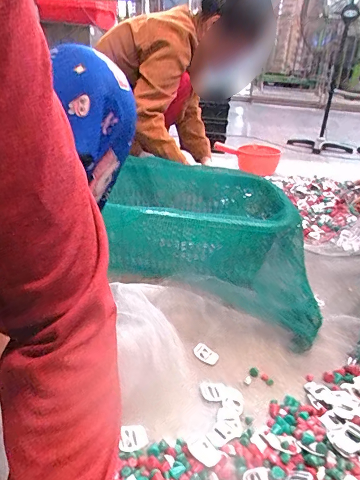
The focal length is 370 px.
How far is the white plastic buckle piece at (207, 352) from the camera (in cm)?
60.3
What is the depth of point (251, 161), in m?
1.58
